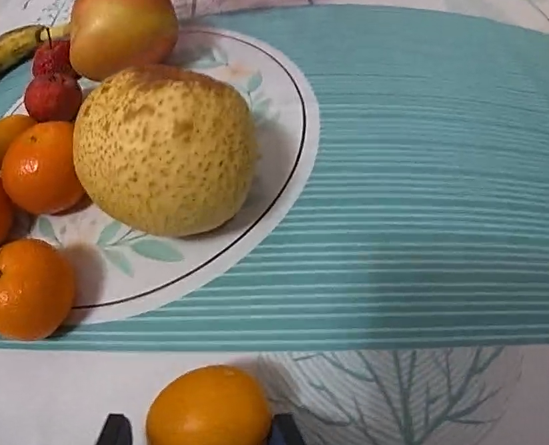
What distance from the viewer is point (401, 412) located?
119 millimetres

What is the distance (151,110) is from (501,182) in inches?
5.84

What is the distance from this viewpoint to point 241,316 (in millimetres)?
140

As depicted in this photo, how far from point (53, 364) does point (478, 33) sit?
1.022 feet

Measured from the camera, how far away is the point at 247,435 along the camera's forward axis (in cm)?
9.6

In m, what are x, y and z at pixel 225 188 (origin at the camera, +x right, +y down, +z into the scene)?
(-0.015, -0.011, 0.131)

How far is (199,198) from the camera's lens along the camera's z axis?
0.420 ft

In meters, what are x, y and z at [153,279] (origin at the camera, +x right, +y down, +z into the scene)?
(-0.046, 0.021, 0.150)

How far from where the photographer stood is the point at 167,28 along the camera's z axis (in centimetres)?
19.2

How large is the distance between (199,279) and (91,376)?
0.179 ft

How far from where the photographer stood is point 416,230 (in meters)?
0.154

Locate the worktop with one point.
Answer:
[497,232]

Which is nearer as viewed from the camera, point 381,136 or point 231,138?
point 231,138

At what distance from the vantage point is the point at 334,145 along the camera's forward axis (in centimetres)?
17.9

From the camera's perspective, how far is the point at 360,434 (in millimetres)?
116

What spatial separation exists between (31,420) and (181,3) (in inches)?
11.26

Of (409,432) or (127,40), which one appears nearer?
(409,432)

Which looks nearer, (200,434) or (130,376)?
(200,434)
